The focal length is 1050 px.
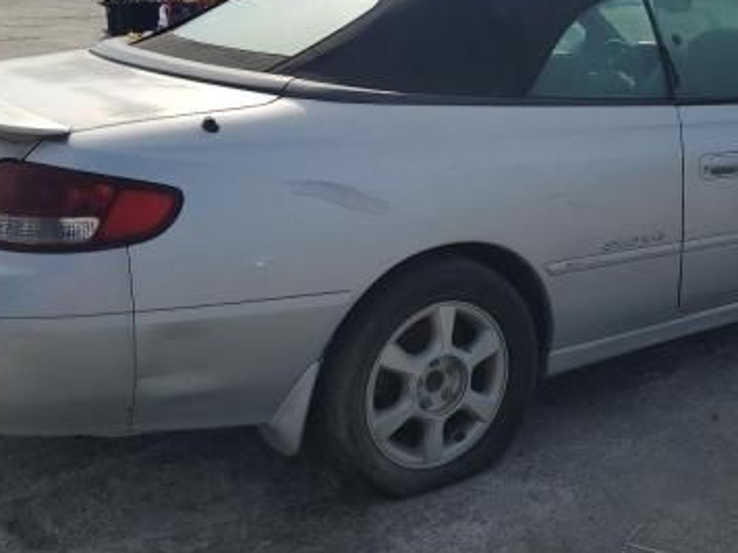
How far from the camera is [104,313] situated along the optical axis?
8.01 ft

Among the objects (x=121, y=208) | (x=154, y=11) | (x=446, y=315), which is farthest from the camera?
(x=154, y=11)

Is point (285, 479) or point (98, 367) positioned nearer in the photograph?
point (98, 367)

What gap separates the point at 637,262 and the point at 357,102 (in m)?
1.05

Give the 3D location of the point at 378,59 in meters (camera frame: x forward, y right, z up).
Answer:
(2.89, 0.03, 0.60)

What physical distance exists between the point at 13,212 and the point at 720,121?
7.11 ft

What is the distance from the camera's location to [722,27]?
138 inches

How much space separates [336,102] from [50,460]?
4.54ft

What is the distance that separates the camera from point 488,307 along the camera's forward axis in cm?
292

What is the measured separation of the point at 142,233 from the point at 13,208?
301 mm

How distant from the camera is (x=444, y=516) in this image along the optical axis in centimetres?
290

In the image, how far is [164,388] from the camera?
258 cm

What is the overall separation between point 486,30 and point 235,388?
1258mm

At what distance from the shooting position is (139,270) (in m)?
2.44

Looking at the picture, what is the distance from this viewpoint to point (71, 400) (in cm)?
253

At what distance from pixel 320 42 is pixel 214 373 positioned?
100 centimetres

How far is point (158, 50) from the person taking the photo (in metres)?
3.49

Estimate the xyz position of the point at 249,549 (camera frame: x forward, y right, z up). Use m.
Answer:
(2.77, -0.30, -0.69)

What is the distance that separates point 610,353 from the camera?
3.33m

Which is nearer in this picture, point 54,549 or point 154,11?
point 54,549

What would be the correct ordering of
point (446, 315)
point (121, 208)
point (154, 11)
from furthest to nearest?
point (154, 11) > point (446, 315) > point (121, 208)

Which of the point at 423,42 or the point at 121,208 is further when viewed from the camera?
the point at 423,42

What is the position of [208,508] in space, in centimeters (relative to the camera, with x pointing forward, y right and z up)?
(297, -43, -63)
